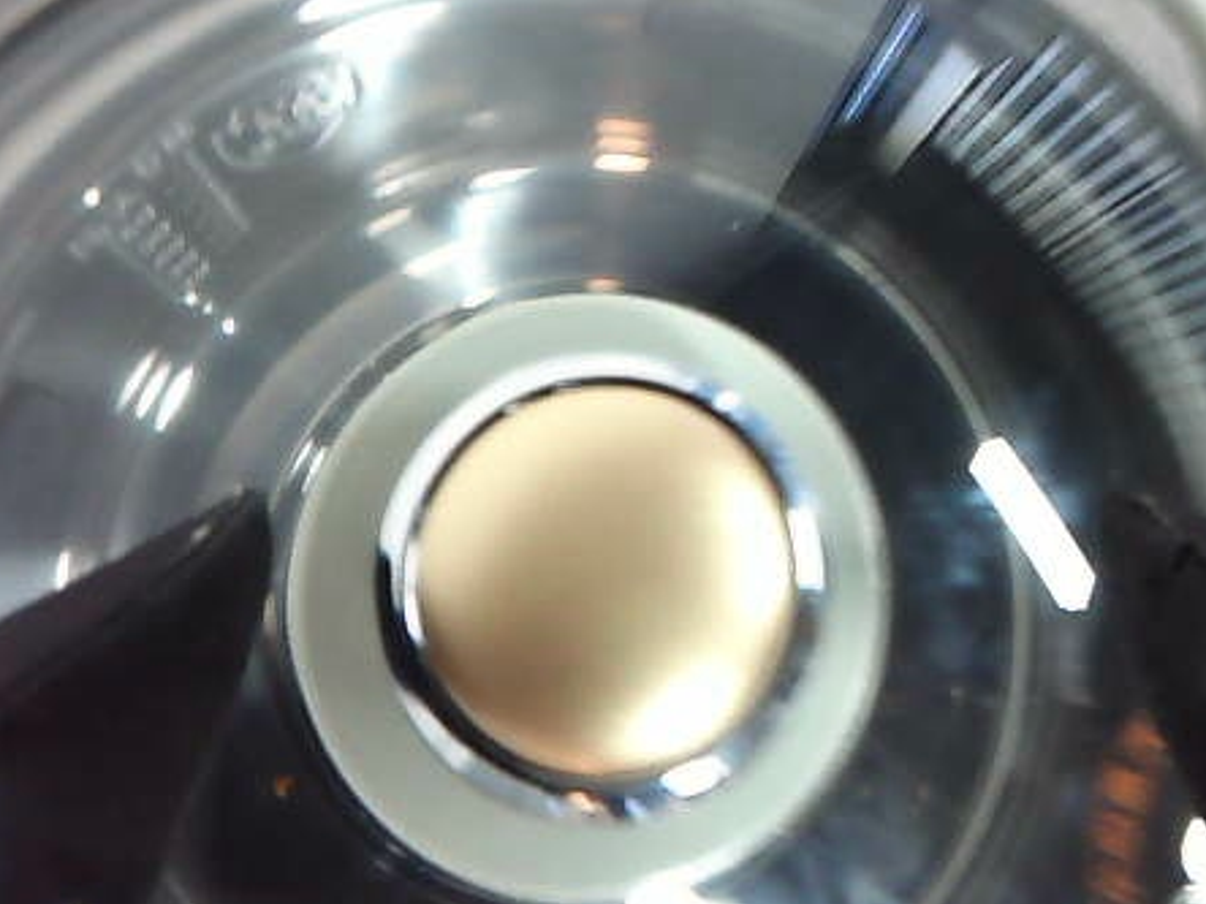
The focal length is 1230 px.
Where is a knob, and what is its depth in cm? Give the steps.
Pixel: (588, 587)
Edge pixels: (468, 443), (743, 718)
Size in pixels = sqrt((743 - 468)^2 + (718 - 443)^2) = 389 px
True size ≈ 4.1 cm
Distance from the camera = focal length * true size / size in pixels = 1230 * 4.1 / 389 = 13.0 cm
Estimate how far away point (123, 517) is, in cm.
22.0
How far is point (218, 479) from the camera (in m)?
0.227
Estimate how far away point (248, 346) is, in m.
0.227
